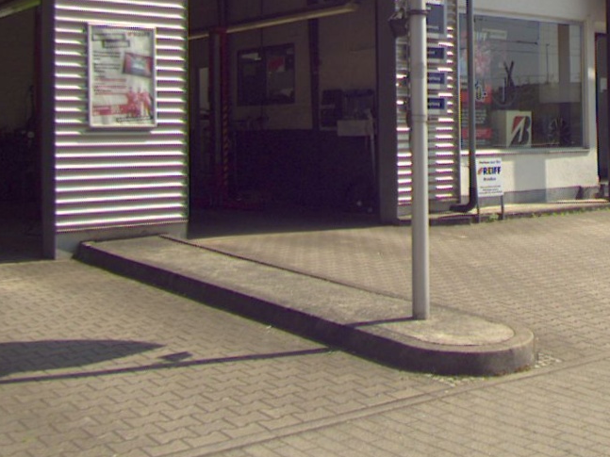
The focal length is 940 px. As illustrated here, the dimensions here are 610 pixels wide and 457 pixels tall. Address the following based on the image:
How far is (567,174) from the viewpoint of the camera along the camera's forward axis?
14.2 m

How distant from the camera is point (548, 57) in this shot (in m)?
15.1

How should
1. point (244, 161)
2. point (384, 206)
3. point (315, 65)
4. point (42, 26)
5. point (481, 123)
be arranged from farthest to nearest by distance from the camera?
point (244, 161) → point (315, 65) → point (481, 123) → point (384, 206) → point (42, 26)

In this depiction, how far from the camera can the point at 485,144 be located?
46.9 ft

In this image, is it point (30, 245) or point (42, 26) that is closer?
point (42, 26)

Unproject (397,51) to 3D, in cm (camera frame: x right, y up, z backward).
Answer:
(121, 222, -1205)

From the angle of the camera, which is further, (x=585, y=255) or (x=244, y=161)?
(x=244, y=161)

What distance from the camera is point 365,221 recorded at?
42.4ft

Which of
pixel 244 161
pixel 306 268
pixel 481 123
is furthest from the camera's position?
pixel 244 161

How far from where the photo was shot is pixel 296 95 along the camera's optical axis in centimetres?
1593

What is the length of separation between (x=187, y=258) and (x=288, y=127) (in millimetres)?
7525

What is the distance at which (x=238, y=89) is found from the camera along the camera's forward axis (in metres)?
17.6

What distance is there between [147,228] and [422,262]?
10.0ft

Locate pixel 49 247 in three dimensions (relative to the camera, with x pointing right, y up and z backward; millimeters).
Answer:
(-2555, -159, -9978)

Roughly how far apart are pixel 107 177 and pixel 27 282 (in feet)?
5.62

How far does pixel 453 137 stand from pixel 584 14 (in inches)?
139

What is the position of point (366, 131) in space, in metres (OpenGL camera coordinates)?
(0.92, 1.39, -13.86)

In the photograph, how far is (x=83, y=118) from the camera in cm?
986

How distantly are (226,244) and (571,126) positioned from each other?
6591mm

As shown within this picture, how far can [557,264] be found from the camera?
9.19 metres

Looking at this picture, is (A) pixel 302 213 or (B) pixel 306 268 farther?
(A) pixel 302 213

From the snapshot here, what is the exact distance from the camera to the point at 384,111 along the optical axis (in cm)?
1235

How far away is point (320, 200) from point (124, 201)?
18.9 feet
